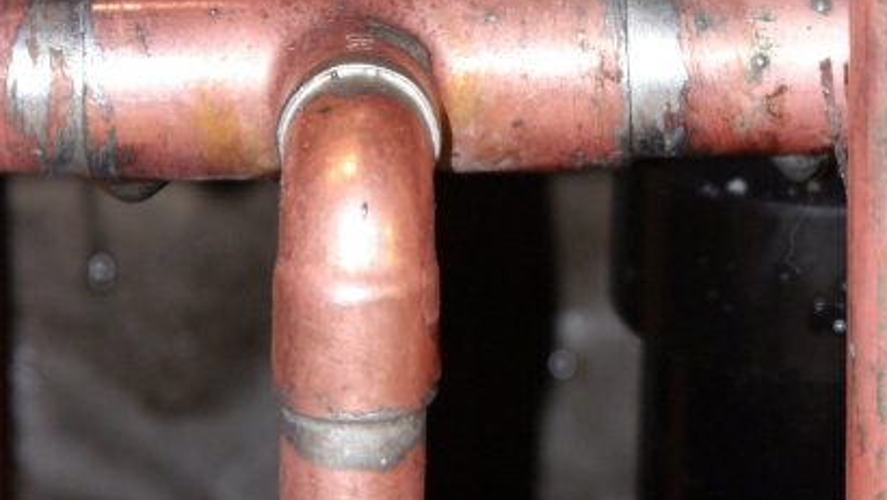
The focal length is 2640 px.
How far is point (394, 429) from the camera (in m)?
0.285
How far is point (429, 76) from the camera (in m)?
0.300
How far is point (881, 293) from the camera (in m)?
0.282
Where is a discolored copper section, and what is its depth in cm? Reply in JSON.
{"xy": [265, 18], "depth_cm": 30.3}
